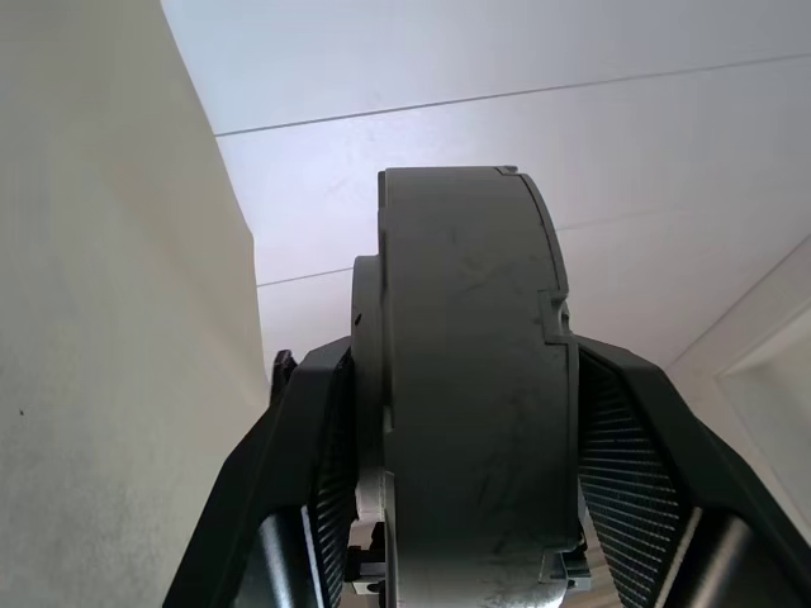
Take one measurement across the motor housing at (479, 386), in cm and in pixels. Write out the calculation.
True size: about 3.6 cm
Endpoints: (357, 388), (577, 385)
Apparent size = sqrt((577 - 357)^2 + (388 - 385)^2) = 220 px
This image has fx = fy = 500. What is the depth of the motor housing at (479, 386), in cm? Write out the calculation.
Distance = focal length * true size / apparent size = 500 * 3.6 / 220 = 8.2 cm
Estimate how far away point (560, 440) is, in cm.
7.7
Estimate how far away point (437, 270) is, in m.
0.086
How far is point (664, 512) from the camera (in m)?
0.064
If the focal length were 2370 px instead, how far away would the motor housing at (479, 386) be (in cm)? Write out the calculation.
Distance = focal length * true size / apparent size = 2370 * 3.6 / 220 = 38.8 cm
